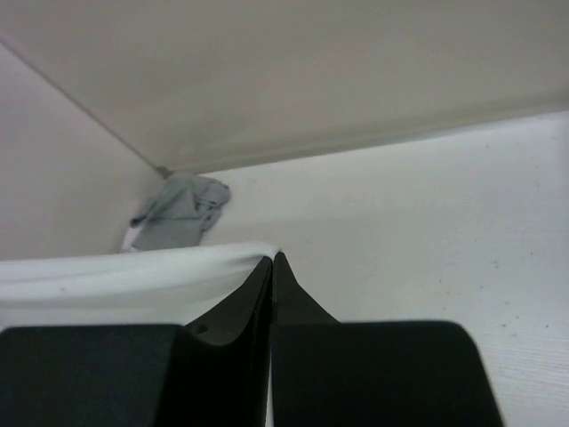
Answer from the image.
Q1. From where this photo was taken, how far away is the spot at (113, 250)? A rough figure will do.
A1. 88 centimeters

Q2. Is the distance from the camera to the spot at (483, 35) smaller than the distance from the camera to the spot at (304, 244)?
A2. yes

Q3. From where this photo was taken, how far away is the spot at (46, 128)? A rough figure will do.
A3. 75 centimeters

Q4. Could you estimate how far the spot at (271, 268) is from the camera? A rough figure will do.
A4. 13 centimeters

